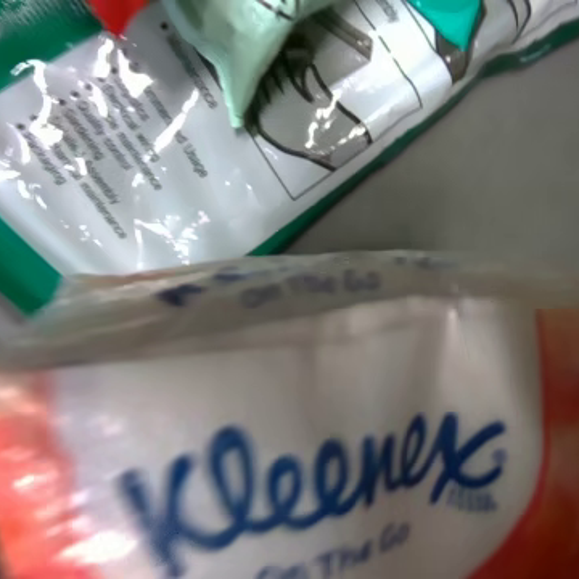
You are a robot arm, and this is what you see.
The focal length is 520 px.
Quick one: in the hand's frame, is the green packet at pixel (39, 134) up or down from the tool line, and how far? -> The up/down offset of the green packet at pixel (39, 134) from the tool axis, in the gripper's frame, is 52 mm up.
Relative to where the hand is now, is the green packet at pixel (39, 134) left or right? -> In this image, the green packet at pixel (39, 134) sits on the gripper's left.
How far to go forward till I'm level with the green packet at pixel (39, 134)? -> For the fingertips to be even with the green packet at pixel (39, 134), the arm must advance 51 mm.
